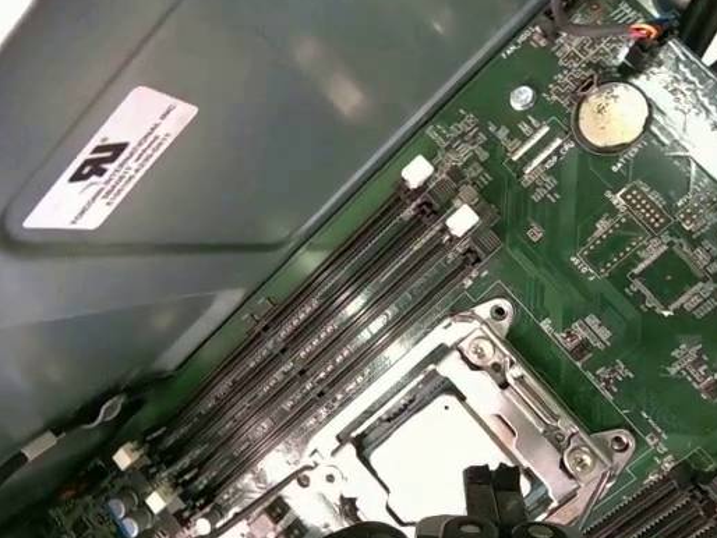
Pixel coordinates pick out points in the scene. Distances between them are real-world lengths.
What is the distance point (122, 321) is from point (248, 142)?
0.223 ft

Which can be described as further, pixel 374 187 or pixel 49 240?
pixel 374 187

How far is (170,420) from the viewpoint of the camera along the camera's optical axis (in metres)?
0.21

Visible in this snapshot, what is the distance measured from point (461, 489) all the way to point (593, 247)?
89 mm

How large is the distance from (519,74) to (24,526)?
251 millimetres

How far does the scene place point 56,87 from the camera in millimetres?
69

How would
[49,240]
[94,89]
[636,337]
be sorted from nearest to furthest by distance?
[94,89], [49,240], [636,337]

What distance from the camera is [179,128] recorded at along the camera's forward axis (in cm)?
9.4

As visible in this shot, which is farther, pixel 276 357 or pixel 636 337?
pixel 276 357

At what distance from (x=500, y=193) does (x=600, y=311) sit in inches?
1.94

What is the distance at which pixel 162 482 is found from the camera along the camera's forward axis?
20.4cm

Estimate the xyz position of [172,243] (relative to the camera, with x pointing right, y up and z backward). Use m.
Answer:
(-0.043, 0.006, -0.128)

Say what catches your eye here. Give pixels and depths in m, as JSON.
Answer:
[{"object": "grey steel case wall", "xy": [307, 77], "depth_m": 0.111}, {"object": "thin silvery square cpu cover", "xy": [534, 413], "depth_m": 0.173}, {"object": "socket", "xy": [486, 321], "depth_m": 0.181}]

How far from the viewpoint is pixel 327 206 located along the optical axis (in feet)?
0.62

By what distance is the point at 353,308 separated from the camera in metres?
0.19

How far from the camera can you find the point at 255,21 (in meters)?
0.09

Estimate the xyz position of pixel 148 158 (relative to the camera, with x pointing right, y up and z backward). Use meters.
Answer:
(-0.036, 0.019, -0.095)

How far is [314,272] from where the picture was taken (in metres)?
0.20
